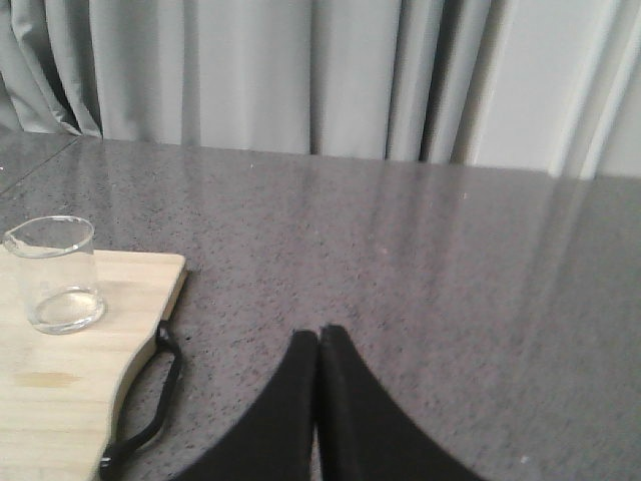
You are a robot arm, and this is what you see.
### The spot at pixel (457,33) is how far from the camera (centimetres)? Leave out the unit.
64.8

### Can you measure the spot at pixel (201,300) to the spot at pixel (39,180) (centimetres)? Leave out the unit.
29.8

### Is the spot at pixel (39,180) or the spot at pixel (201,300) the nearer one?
spot at pixel (201,300)

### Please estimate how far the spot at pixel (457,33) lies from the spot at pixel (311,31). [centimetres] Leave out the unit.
19.1

